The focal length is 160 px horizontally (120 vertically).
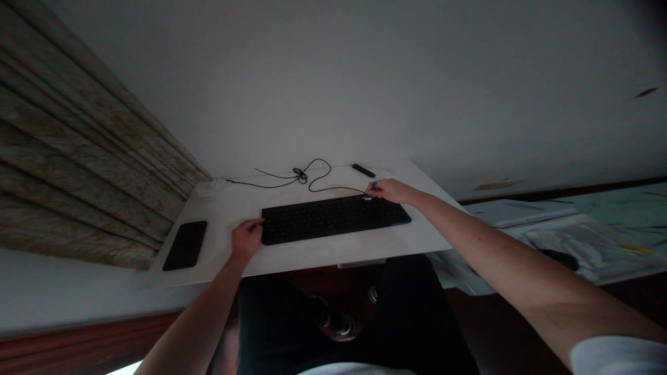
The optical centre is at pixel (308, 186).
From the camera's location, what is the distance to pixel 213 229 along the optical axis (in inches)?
18.94

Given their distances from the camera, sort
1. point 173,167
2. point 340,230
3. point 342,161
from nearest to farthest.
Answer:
point 340,230 < point 173,167 < point 342,161

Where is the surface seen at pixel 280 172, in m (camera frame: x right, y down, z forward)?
(-0.109, -0.073, 0.636)

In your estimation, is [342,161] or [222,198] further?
[342,161]

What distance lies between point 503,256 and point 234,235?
0.488 meters

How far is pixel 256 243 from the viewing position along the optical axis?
0.395 metres

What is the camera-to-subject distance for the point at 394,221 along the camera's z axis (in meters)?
0.453

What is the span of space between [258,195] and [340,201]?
0.280 meters

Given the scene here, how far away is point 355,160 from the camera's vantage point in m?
0.659

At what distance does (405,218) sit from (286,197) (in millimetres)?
367

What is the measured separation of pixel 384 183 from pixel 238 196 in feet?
1.522

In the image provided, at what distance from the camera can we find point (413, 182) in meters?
0.576

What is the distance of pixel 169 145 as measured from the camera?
48.0cm

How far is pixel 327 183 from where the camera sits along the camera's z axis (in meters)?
0.597

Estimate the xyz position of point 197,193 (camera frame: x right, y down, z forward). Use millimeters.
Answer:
(-399, 32, 586)

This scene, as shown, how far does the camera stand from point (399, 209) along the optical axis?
18.68 inches

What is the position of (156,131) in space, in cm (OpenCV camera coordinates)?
(-39.6, -19.2, 42.3)

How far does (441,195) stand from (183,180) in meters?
0.863

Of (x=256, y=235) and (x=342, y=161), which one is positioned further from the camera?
(x=342, y=161)

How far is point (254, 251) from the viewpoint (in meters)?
0.392

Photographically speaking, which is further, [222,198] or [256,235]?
[222,198]

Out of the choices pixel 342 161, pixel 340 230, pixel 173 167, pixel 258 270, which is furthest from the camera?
pixel 342 161

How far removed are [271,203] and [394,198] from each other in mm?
361
